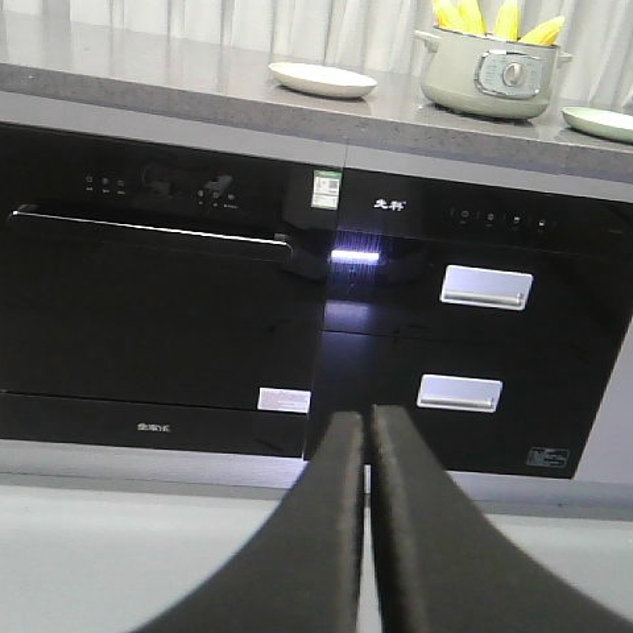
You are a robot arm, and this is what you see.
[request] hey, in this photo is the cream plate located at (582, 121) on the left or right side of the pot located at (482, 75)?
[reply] Right
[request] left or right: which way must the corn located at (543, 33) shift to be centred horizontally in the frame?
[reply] Left
